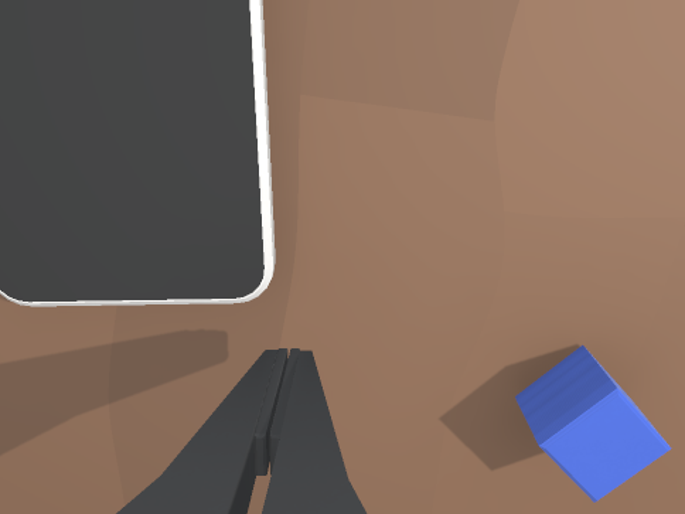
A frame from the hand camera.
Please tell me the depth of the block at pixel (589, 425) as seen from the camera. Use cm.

14.6

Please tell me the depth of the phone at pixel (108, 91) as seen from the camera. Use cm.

13.4

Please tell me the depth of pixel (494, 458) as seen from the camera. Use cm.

17.7

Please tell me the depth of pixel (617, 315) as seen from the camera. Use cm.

16.2

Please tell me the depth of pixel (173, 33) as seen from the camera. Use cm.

13.0

